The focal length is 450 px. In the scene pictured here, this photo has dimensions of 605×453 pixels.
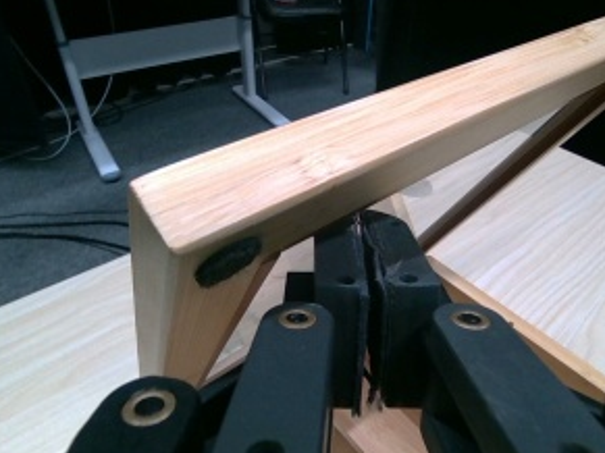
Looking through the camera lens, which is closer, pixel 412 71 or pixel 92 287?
pixel 92 287

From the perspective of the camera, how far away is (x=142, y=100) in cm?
227.3

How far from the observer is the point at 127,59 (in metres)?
1.882

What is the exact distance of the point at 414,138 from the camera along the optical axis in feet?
0.280

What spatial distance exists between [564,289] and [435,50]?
1205 millimetres

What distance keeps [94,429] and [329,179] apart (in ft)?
0.161

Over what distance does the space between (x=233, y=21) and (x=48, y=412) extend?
203.5 centimetres

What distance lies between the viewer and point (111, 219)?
1.526 m

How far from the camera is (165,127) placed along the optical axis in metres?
2.041

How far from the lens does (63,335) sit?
385 mm

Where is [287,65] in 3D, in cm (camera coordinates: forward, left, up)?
(271.0, 8.7, 96.7)

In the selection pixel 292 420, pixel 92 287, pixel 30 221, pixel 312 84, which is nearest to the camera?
pixel 292 420

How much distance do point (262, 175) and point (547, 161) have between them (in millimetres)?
651

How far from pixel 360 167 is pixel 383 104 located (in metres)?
0.019

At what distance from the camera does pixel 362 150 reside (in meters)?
0.082

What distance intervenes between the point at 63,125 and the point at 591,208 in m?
2.117

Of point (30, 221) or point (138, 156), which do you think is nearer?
point (30, 221)

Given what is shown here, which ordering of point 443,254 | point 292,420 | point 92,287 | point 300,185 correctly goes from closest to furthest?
point 292,420
point 300,185
point 92,287
point 443,254

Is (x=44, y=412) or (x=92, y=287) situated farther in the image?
(x=92, y=287)

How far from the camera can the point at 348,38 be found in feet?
9.300

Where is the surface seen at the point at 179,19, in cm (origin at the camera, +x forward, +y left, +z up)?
(196.9, 53.1, 89.8)

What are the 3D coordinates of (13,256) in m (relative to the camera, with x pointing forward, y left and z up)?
(1.387, 0.874, -0.091)

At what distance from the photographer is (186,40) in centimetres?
198.3
